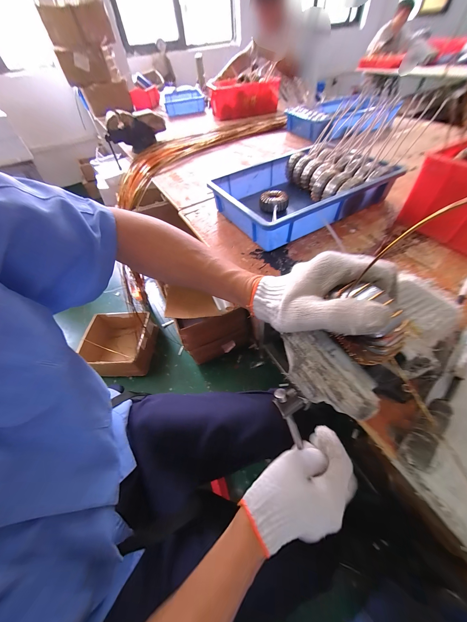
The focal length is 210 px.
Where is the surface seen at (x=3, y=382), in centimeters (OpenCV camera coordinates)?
(-21.2, 6.7, 19.7)

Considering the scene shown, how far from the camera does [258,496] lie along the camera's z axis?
0.788 ft

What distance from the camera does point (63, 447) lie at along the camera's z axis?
0.24 m

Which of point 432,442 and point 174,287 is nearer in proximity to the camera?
point 432,442

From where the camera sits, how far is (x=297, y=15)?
1.27 m

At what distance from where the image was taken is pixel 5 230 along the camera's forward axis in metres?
0.19

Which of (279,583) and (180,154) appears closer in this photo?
(279,583)

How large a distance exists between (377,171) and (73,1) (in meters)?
2.19

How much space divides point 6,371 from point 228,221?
0.54 metres

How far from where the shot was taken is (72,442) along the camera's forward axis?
0.24 metres

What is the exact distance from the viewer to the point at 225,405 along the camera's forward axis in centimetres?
42.3

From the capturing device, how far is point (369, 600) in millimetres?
612

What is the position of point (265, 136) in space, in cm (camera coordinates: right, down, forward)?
(15.4, -83.2, 101.3)

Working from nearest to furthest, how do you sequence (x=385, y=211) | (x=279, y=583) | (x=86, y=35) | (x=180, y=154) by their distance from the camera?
(x=279, y=583) → (x=385, y=211) → (x=180, y=154) → (x=86, y=35)

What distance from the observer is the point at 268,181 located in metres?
0.67

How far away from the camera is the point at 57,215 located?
219 mm

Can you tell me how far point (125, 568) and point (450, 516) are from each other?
0.42m

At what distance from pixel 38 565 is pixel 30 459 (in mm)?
106

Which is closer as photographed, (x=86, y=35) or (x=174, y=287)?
(x=174, y=287)

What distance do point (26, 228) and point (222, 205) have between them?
1.511 ft

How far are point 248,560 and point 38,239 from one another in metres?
0.37

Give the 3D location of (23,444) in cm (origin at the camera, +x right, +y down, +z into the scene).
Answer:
(-20.6, 13.2, 20.9)

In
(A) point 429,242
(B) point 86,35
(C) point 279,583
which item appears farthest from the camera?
(B) point 86,35
